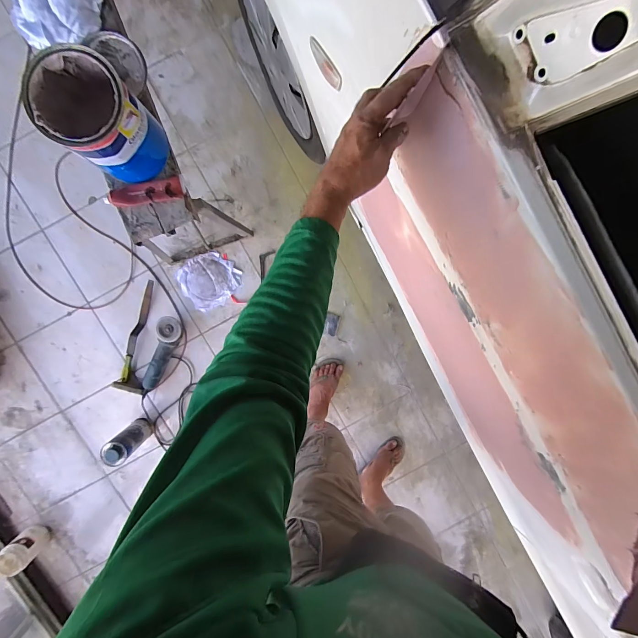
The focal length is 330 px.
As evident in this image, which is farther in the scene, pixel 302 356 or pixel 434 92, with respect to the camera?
pixel 434 92

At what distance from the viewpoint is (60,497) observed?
4.772 ft

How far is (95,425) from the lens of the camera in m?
1.39

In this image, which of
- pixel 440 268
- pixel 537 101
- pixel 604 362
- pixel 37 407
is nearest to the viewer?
pixel 537 101

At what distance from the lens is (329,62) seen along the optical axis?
0.54 metres

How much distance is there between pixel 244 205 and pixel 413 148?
3.104ft

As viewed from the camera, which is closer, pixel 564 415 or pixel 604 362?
pixel 604 362

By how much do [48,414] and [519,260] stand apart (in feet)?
5.64

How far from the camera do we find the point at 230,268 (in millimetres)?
1286

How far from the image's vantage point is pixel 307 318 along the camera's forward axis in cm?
34.5

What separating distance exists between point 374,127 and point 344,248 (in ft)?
2.86

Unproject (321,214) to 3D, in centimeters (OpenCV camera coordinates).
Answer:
(0.3, -11.3, 36.0)

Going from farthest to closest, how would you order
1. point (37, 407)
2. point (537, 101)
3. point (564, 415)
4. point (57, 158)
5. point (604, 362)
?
1. point (37, 407)
2. point (57, 158)
3. point (564, 415)
4. point (604, 362)
5. point (537, 101)

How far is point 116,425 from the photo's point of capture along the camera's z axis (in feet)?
4.68

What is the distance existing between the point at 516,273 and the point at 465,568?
1556 mm

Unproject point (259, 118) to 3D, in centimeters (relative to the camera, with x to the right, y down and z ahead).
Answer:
(-22.4, -75.2, 124.0)

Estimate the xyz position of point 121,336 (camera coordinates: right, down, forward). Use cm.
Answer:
(-78.7, 6.8, 131.5)

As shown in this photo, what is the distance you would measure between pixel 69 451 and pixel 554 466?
68.37 inches

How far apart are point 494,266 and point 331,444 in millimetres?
551

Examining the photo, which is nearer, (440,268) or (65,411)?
(440,268)

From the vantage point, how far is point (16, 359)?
130.5 cm

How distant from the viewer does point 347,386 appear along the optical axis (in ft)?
4.40

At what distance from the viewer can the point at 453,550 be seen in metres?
1.43
